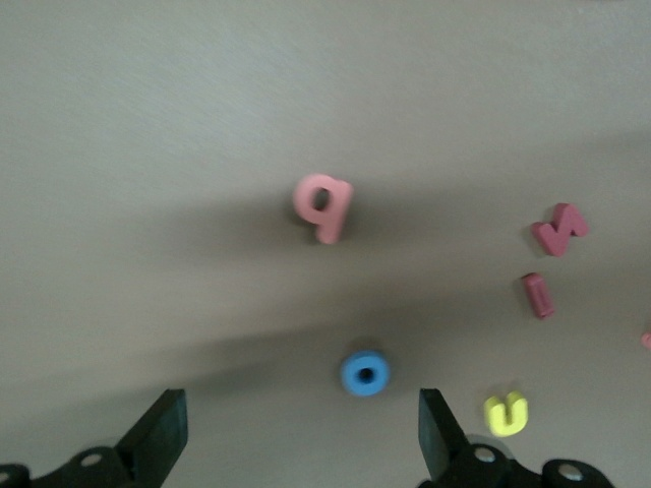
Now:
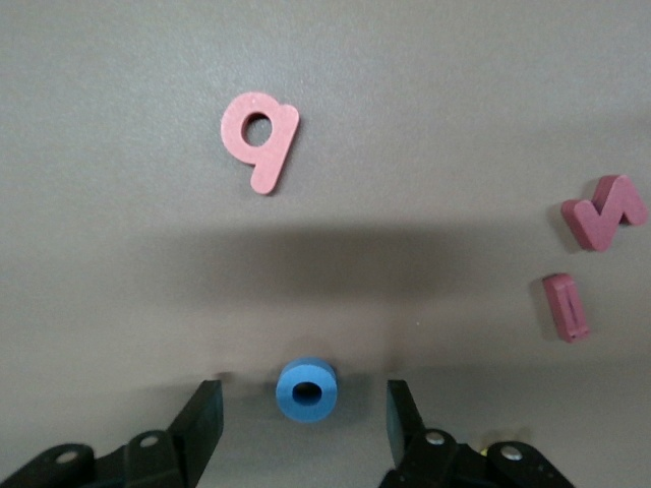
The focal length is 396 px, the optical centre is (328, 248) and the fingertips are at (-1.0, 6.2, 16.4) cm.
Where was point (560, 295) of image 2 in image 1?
[534, 288]
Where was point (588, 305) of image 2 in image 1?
[553, 293]
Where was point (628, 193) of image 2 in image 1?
[574, 216]
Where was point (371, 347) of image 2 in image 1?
[409, 342]
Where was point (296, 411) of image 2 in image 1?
[358, 388]
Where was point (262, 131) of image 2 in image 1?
[324, 199]
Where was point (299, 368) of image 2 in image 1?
[359, 360]
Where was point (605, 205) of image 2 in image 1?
[560, 225]
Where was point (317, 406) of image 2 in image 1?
[374, 383]
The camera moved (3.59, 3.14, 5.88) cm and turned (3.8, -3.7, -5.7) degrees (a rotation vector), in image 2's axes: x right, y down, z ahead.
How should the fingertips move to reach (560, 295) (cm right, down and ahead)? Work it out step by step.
Same point in image 1: (534, 288)
Lens distortion: small
Without the rotation = (534, 288) rotated by (-3.8, 3.7, 5.7) degrees = (563, 339)
Shift in y = 339 − 295 = 44 px
Pixels from centre = 339 − 248 = 91 px
Depth = (focal length × move down − pixels from centre × move ahead) ÷ shift = (396 × 3.14 − 91 × 5.88) ÷ 44 = (1243.44 − 535.08) ÷ 44 = 708.36 ÷ 44 = 16.1 cm
Right of the camera = (x − centre x) × depth ÷ focal length = (560 − 328) × 16.1 ÷ 396 = 9.4 cm
Down from the camera = (y − centre y) × depth ÷ focal length = (295 − 248) × 16.1 ÷ 396 = 1.9 cm
Offset = (right, down, depth) − fingertips = (9.4, 1.9, 16.1) − (-1.0, 6.2, 16.4) = (10.4, -4.3, -0.3) cm
Between the fingers? no
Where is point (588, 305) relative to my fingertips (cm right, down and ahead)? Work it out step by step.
Same point in image 1: (553, 293)
Lens distortion: small
Without the rotation = (553, 293) rotated by (-3.8, 3.7, 5.7) degrees = (584, 347)
Shift in y = 347 − 305 = 42 px
Pixels from centre = 347 − 248 = 99 px
Depth = (focal length × move down − pixels from centre × move ahead) ÷ shift = (396 × 3.14 − 99 × 5.88) ÷ 42 = (1243.44 − 582.12) ÷ 42 = 661.32 ÷ 42 = 15.7 cm
Right of the camera = (x − centre x) × depth ÷ focal length = (588 − 328) × 15.7 ÷ 396 = 10.3 cm
Down from the camera = (y − centre y) × depth ÷ focal length = (305 − 248) × 15.7 ÷ 396 = 2.3 cm
Offset = (right, down, depth) − fingertips = (10.3, 2.3, 15.7) − (-1.0, 6.2, 16.4) = (11.3, -3.9, -0.7) cm
Between the fingers? no
